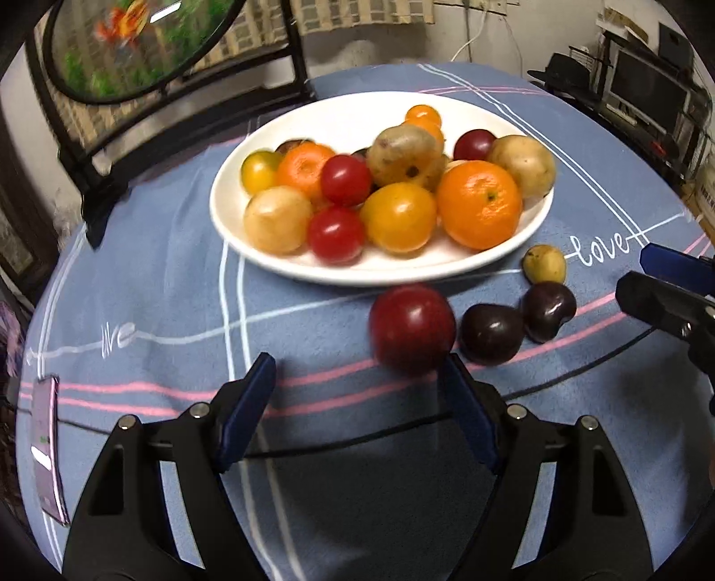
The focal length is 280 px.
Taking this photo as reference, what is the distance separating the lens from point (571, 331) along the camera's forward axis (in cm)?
11.6

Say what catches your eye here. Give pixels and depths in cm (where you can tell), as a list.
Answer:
- red plum (411, 329): 9.9 cm
- phone (45, 447)
- small yellow-brown fruit (544, 264): 12.4 cm
- white plate (340, 121): 24.7 cm
- black stand (296, 51): 23.1 cm

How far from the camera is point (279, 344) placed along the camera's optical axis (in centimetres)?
13.3

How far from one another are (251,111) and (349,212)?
0.858 ft

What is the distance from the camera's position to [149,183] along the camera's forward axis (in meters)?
0.282

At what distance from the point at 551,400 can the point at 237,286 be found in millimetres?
184

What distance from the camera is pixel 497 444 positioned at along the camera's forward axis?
0.061 meters

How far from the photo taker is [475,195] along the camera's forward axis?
4.38 inches

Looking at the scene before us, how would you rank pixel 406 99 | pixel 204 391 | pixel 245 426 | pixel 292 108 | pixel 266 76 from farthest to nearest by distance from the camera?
pixel 266 76 → pixel 292 108 → pixel 406 99 → pixel 204 391 → pixel 245 426

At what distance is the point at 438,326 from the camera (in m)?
0.101

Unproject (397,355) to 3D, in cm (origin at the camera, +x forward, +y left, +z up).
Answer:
(10.1, -1.5, -2.7)

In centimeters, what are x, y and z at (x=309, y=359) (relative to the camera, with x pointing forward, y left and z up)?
(12.8, 2.3, -3.7)

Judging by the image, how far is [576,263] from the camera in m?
0.136

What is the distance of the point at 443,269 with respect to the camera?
0.109 metres

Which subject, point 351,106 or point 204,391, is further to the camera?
point 351,106

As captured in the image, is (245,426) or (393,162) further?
(393,162)

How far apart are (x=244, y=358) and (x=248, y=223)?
0.227 ft

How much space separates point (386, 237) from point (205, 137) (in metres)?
0.303
